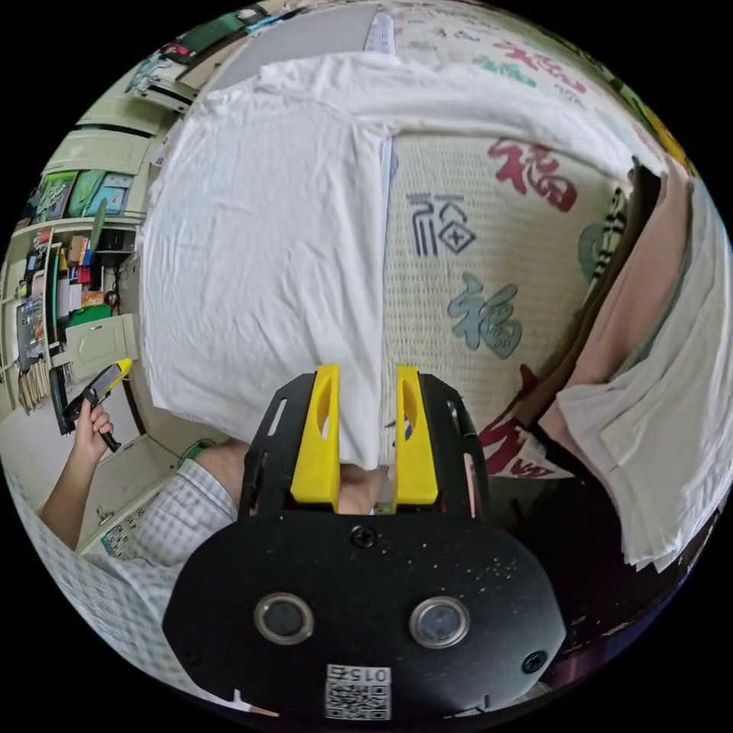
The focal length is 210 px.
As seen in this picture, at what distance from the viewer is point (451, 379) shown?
0.317 metres

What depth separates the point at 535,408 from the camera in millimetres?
266

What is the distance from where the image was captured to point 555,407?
0.223 meters

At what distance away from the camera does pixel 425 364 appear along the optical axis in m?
0.323

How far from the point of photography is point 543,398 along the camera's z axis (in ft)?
0.846

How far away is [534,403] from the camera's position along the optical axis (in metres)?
0.270
